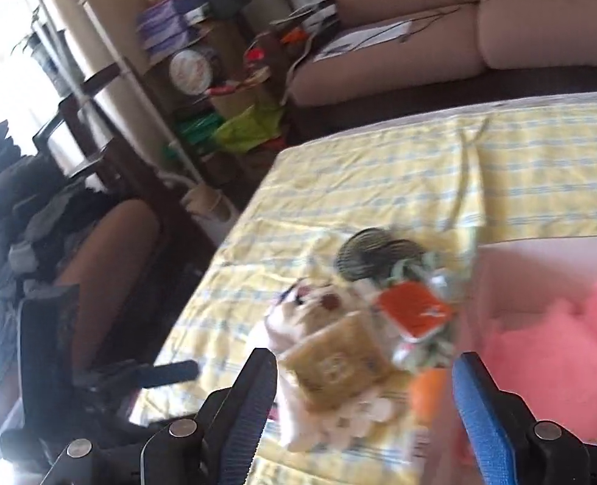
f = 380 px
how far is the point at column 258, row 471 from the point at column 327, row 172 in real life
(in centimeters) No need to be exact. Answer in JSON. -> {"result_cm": 42}
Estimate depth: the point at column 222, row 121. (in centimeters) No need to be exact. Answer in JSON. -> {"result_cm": 157}
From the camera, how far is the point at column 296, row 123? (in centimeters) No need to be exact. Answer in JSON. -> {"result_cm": 127}
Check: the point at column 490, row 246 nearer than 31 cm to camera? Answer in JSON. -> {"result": true}
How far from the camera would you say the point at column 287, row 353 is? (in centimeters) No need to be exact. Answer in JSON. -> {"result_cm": 28}
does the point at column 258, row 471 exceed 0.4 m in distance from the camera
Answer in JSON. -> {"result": false}
